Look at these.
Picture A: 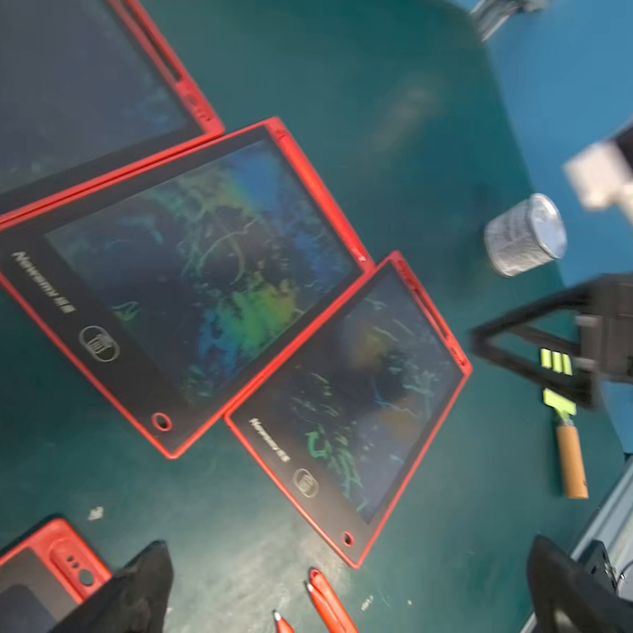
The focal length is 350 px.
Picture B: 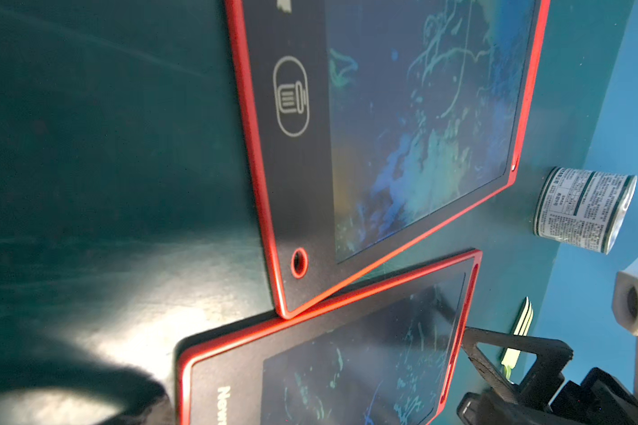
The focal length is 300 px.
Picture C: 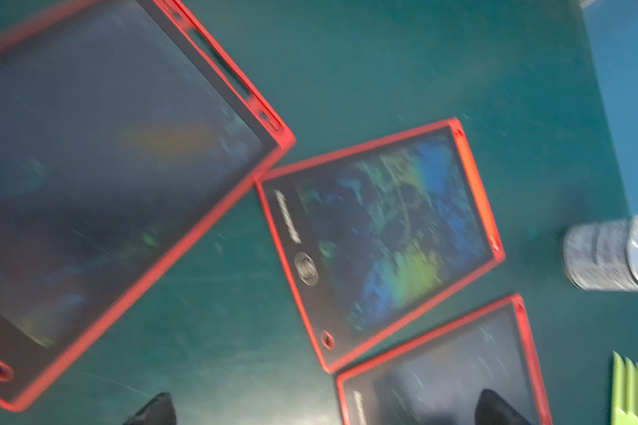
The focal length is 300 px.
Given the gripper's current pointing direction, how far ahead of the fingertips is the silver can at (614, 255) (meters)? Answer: roughly 0.197 m
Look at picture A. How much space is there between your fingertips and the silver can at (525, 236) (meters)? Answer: roughly 0.389 m
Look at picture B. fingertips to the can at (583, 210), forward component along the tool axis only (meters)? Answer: roughly 0.191 m
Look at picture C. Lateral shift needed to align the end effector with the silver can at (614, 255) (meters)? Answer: 0.292 m to the right
